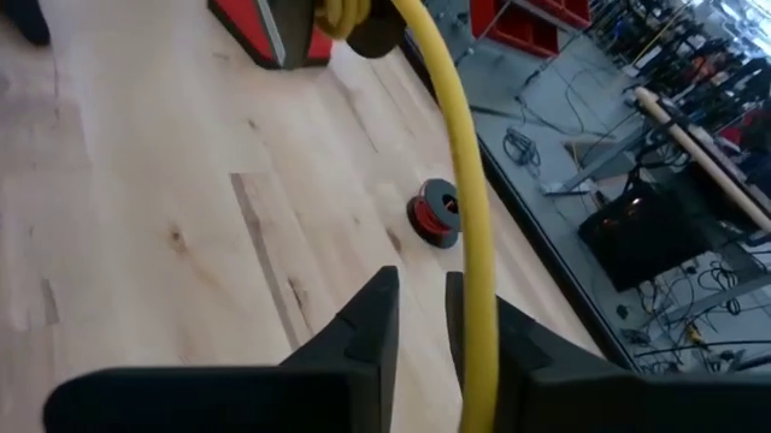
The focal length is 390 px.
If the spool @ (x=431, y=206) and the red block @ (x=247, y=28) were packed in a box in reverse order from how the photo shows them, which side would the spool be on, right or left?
left
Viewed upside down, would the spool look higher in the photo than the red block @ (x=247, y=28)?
yes
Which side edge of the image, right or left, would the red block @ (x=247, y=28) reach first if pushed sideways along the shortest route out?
left
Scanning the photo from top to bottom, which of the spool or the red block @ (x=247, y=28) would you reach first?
the red block
